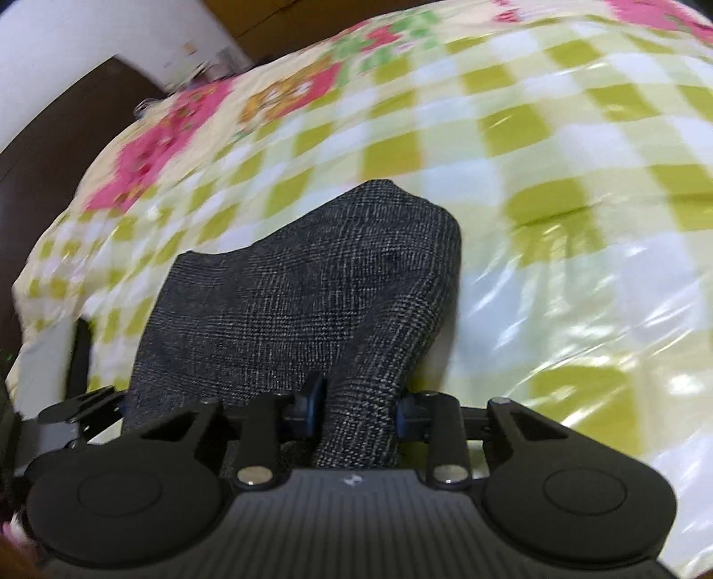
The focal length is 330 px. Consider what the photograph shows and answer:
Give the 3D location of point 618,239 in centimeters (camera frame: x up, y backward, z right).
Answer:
(3.0, -13.3, 14.3)

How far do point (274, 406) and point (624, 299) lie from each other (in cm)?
16.1

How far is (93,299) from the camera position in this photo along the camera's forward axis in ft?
1.666

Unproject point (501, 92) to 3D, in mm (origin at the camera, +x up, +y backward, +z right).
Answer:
(196, -250, 144)

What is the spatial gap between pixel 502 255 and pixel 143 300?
16.50 inches

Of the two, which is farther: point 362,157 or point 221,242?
point 221,242

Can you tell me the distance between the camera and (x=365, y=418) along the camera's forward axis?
0.101 meters

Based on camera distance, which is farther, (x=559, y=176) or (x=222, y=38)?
(x=222, y=38)

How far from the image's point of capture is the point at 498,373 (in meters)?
0.144

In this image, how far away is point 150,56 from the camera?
1192mm

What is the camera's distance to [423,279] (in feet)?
0.433

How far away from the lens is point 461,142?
239 millimetres

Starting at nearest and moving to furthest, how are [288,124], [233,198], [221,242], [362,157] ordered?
[362,157], [221,242], [233,198], [288,124]

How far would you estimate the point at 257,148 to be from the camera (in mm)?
455

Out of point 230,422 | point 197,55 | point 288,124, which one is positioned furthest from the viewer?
point 197,55

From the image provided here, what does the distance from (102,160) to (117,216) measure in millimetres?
335

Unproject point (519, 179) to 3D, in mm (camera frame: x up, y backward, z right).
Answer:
(78, -191, 112)

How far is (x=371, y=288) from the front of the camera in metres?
0.141

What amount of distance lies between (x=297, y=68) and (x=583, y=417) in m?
0.937

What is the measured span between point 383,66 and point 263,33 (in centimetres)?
204.9

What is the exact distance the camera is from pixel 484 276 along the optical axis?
0.173m

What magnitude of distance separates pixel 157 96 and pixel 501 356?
1.676 m

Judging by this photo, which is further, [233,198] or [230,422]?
[233,198]
